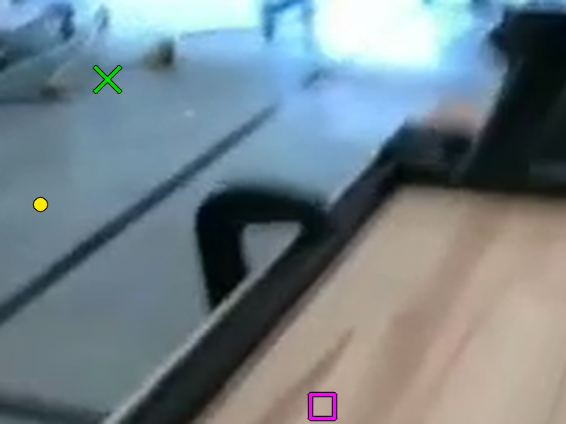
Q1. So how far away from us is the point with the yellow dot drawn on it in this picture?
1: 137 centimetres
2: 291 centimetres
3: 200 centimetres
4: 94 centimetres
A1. 2

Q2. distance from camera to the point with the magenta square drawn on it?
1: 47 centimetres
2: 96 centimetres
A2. 1

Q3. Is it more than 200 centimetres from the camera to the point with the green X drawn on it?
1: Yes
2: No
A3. 1

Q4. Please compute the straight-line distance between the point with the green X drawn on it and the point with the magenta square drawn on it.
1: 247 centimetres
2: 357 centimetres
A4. 2

